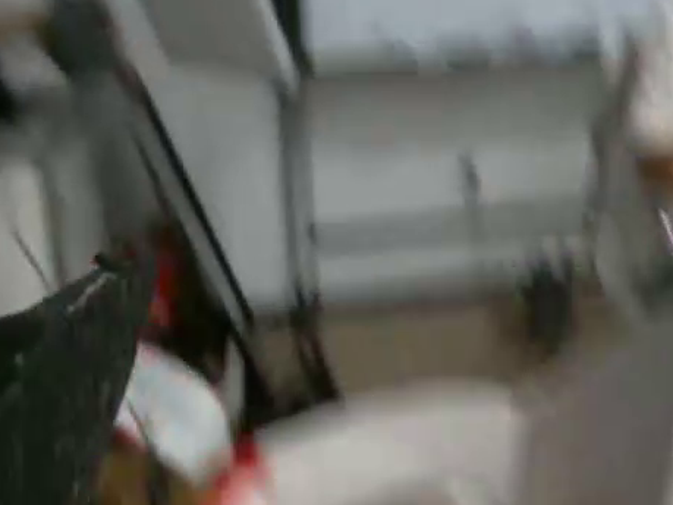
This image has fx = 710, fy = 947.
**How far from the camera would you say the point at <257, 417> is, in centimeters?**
220.5

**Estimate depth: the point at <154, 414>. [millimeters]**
1795

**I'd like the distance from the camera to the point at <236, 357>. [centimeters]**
238.2

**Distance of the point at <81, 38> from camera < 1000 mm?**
No

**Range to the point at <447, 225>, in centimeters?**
300.3

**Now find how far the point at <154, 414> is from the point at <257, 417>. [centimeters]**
46.6

